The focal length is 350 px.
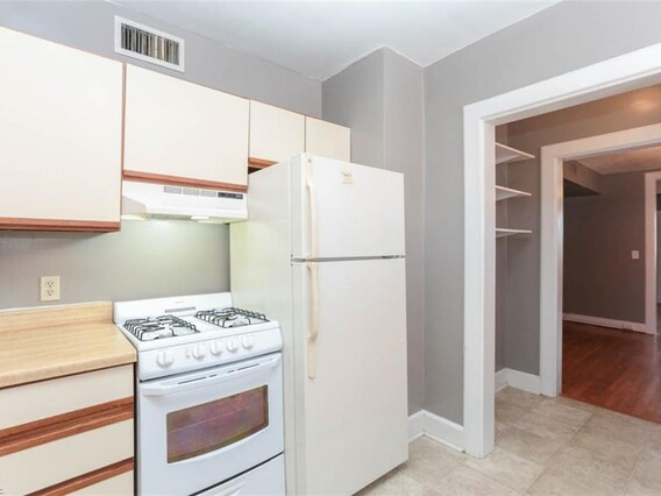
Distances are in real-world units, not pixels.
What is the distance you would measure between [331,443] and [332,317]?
0.63 m

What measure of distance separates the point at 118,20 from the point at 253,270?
1587 mm

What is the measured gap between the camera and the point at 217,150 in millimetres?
1974

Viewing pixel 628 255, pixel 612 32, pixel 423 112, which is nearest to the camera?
pixel 612 32

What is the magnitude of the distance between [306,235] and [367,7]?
4.50 feet

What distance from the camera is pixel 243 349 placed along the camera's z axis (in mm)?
1681

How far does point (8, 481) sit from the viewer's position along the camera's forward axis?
3.89 feet

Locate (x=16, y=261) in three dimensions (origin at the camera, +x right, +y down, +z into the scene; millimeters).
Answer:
(-1518, 65, 1739)

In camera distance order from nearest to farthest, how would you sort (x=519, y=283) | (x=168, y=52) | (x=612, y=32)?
(x=612, y=32) → (x=168, y=52) → (x=519, y=283)

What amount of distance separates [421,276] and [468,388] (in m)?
0.80

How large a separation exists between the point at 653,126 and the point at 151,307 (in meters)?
3.81

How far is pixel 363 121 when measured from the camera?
2526 millimetres

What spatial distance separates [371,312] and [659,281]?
30.1ft

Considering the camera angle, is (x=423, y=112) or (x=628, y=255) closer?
(x=423, y=112)

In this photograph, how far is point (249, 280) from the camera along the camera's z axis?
212 centimetres

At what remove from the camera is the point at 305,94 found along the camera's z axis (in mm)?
2821

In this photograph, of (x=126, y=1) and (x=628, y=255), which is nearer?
(x=126, y=1)

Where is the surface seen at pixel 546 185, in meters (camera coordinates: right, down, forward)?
(2.03, -0.59, 3.31)

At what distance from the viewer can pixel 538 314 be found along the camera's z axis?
3.33m

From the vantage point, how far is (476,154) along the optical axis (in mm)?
2283

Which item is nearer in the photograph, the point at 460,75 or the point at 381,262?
the point at 381,262

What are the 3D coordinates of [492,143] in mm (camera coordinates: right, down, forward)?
(1077, -690, 2339)

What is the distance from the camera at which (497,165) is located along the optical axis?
11.4 ft
